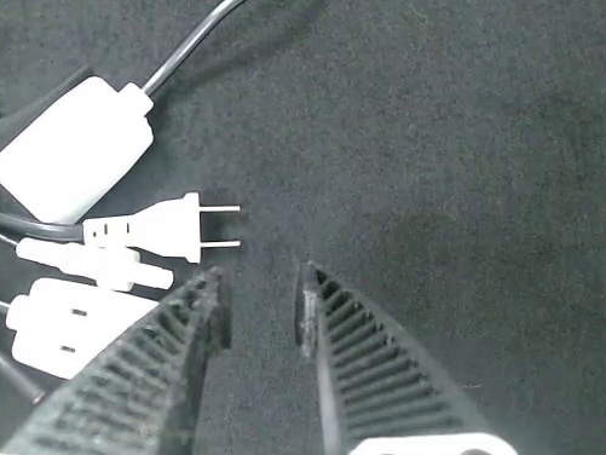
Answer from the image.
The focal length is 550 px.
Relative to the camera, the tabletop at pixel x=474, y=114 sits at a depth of 212 mm.
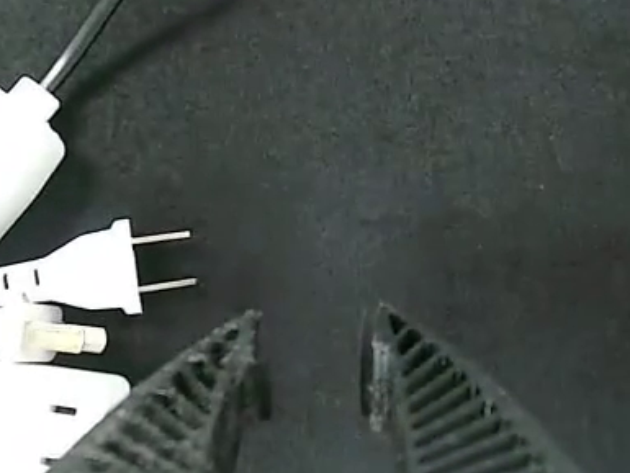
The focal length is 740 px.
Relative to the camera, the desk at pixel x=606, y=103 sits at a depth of 207 mm.
